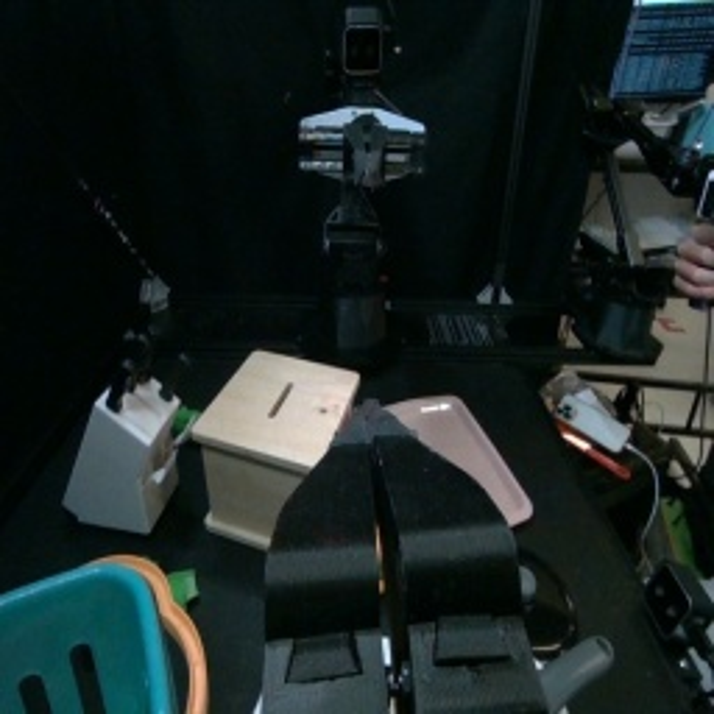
Operator: What distance separates the spot at pixel (520,447) from the camera, in millimeters?
Robot: It's about 599 millimetres away.
Operator: How far back from the lens is the spot at pixel (255,400), in millimeters?
Robot: Approximately 471 millimetres.
Operator: From the camera's viewpoint, is the spot at pixel (637,645) closer in than the spot at pixel (269,23)? Reply YES or NO.
Robot: YES.
Operator: Tell me the distance between the spot at pixel (138,112) and the spot at pixel (439,252). [millimeters]
Robot: They're about 577 millimetres apart.
Operator: Report the point-to-point distance between the spot at pixel (255,400) and the spot at pixel (637,645). [millimeters]
Robot: ~417 millimetres
Operator: Could you tell me how far apart the spot at pixel (241,46) and the spot at pixel (269,23) really are, in millimeters?
Robot: Looks like 55 millimetres.
Operator: what is distance of the spot at pixel (439,252) to the camera
[millimeters]
Robot: Estimated at 829 millimetres.
Operator: is the camera less than 480 millimetres away from the spot at pixel (241,46)
Reply YES or NO.
Robot: NO.
